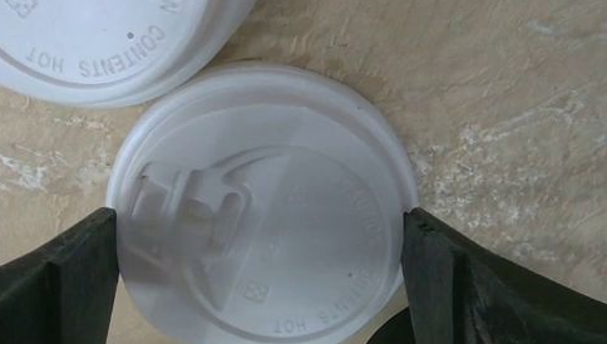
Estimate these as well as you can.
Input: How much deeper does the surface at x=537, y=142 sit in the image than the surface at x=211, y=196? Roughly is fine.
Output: 0.02 metres
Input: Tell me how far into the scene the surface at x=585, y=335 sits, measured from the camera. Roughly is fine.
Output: 0.07 metres
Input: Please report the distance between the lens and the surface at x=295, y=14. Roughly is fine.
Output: 0.15 metres
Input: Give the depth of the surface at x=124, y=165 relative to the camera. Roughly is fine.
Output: 0.14 metres
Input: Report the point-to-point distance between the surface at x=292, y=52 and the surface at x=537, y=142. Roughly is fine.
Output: 0.07 metres
